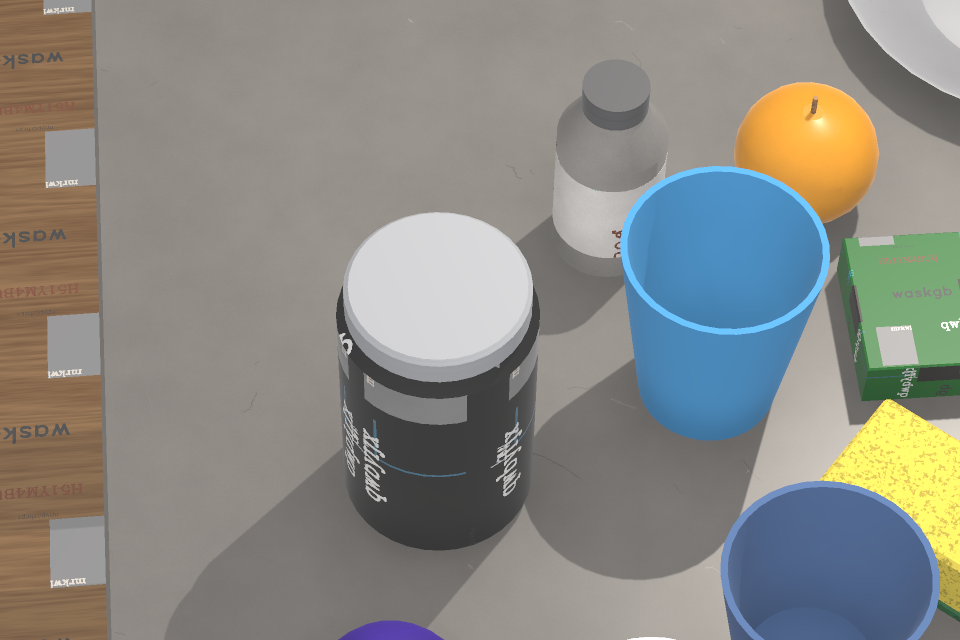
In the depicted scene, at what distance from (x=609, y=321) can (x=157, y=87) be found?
257mm

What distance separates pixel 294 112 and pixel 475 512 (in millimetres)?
263

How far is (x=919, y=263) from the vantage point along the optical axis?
1291mm

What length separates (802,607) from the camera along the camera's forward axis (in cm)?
121.2

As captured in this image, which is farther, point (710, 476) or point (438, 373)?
point (710, 476)

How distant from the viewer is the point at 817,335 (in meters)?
1.299

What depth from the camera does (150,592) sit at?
121.8 cm

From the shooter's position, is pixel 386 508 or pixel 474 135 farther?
pixel 474 135

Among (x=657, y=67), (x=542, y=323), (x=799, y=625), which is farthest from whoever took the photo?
(x=657, y=67)

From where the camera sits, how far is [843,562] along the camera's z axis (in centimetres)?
118.7

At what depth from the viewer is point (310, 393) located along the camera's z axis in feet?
4.191

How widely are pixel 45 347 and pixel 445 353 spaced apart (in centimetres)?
95.3

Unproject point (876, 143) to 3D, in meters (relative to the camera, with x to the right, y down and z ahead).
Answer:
(0.184, -0.082, 1.308)

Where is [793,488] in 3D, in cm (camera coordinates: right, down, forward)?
(12.8, 6.9, 115.6)

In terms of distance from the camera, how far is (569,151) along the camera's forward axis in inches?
49.58

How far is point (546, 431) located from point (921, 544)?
0.198 meters

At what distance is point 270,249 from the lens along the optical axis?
1.324 metres
